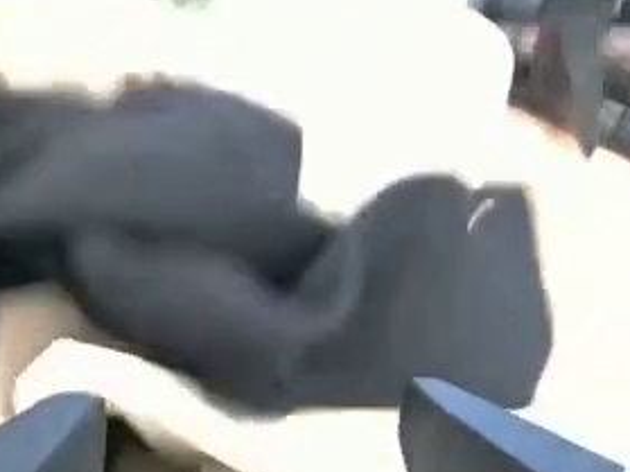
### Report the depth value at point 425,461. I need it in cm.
9.8 centimeters

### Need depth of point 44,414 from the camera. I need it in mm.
83 millimeters

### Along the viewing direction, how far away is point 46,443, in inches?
2.9 inches

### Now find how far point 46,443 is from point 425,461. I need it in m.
0.049 meters

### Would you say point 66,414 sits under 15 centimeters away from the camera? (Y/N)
Y

